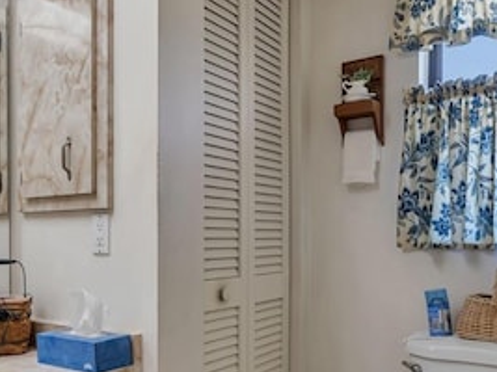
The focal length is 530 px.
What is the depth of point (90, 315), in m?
1.512
